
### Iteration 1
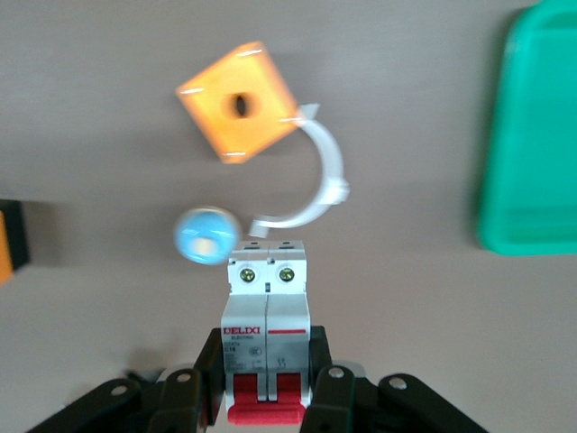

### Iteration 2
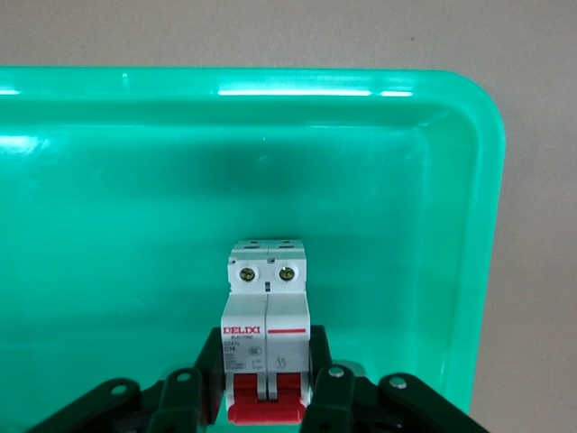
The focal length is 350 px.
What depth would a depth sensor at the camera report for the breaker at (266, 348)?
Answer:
5.6 inches.
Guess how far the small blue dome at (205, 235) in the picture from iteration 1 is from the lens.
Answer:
14.1 inches.
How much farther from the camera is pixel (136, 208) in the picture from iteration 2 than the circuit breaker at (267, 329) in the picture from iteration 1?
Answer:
2.2 inches.
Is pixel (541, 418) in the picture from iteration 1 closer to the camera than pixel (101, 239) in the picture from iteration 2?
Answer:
No.
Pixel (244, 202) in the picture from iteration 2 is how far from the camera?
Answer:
7.8 inches.
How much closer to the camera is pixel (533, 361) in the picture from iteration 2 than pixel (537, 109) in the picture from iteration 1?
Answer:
5.9 inches.
